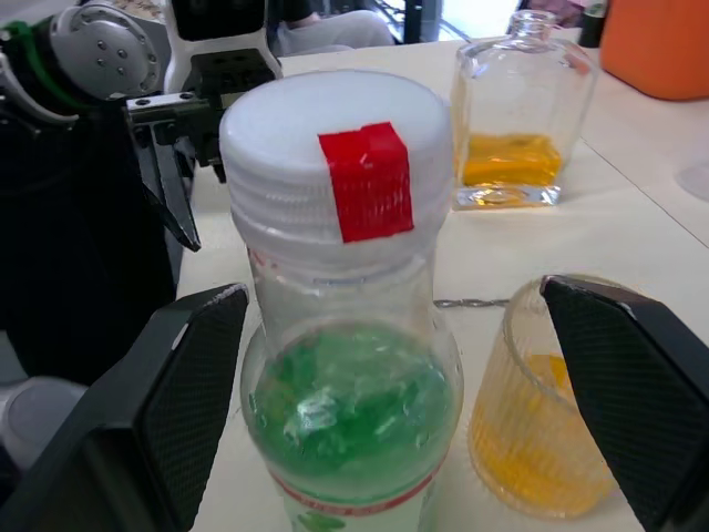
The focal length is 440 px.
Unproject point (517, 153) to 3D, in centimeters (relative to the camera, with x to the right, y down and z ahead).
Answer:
(12.5, -8.3, 33.7)

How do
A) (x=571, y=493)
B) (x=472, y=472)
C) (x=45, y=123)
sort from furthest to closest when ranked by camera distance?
(x=45, y=123)
(x=472, y=472)
(x=571, y=493)

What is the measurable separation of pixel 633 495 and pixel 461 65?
0.31m

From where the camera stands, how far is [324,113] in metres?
0.07

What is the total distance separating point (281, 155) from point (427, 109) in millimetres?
24

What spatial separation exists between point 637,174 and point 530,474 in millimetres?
334

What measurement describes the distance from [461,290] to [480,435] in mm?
114

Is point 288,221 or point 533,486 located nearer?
point 288,221

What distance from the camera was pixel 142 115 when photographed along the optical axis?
0.19 meters

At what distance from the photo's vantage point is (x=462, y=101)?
33.0 cm

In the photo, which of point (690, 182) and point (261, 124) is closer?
point (261, 124)

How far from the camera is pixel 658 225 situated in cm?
34.8

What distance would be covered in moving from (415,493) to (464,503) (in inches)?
4.08

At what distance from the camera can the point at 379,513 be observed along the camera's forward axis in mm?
120

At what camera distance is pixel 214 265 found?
1.029ft

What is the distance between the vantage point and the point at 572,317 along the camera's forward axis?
90 mm

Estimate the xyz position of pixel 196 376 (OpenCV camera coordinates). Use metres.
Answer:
(-0.026, 0.019, 0.070)

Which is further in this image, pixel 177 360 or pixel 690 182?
pixel 690 182

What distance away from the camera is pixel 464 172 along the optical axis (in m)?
0.35

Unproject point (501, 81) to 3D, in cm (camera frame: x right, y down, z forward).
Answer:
(10.3, -12.8, 31.1)

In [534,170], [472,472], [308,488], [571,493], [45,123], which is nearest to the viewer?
[308,488]

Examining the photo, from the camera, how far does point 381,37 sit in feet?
3.46

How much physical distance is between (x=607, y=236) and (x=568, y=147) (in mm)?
76
